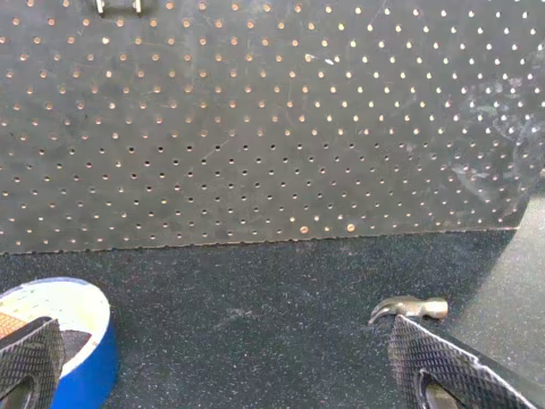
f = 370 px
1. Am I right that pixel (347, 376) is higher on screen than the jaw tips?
No
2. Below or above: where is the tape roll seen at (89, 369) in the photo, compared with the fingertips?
Below
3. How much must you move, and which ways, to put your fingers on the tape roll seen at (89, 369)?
Left 0.082 m / down 0.112 m / forward 0.071 m
